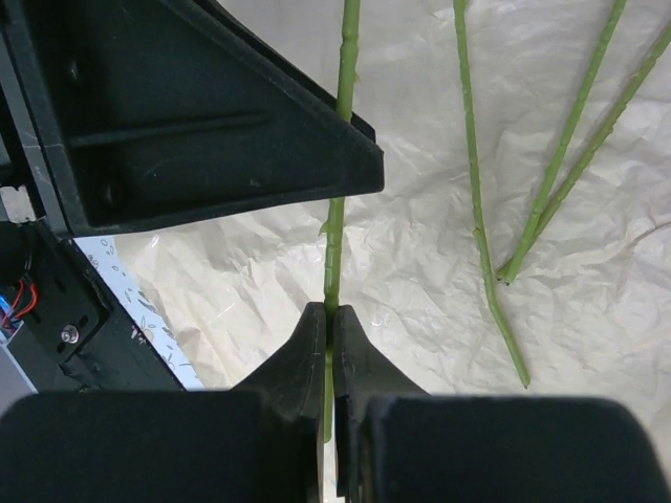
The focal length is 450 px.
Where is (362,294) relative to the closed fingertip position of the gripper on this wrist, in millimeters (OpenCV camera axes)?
(17, 6, 126)

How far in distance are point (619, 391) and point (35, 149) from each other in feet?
0.883

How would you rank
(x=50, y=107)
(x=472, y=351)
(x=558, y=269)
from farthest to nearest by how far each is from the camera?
(x=472, y=351)
(x=558, y=269)
(x=50, y=107)

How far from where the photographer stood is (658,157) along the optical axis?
0.219 m

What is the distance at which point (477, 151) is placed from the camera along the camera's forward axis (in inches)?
9.73

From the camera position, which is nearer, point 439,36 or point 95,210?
point 95,210

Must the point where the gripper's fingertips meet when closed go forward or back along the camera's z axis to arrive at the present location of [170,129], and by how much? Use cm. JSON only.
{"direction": "back", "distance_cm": 3.6}

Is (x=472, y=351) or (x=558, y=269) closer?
(x=558, y=269)

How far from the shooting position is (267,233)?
27.4 cm

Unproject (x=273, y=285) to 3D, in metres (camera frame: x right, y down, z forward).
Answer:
(-0.038, 0.021, 0.276)

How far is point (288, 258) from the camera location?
272 mm

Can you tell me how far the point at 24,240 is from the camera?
1.136ft

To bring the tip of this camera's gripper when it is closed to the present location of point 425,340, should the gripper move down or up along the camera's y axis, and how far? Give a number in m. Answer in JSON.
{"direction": "down", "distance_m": 0.033}

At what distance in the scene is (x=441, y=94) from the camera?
0.250 m

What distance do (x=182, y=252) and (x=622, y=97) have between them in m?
0.255

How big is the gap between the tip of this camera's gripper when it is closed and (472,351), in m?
0.143

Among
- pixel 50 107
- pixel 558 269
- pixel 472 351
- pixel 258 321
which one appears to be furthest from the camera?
pixel 258 321

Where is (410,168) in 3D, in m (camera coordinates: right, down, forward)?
(0.042, -0.047, 0.257)

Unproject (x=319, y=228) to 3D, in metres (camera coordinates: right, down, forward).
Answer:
(-0.010, -0.013, 0.268)

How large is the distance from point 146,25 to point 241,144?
0.034m

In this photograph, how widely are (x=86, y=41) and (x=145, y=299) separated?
10.12 inches

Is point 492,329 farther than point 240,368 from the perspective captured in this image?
No

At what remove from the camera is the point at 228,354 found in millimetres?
293

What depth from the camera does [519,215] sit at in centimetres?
24.5

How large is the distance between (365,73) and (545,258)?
0.473 ft

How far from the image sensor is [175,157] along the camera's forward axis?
0.389 ft

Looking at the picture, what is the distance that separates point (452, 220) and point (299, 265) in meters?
0.093
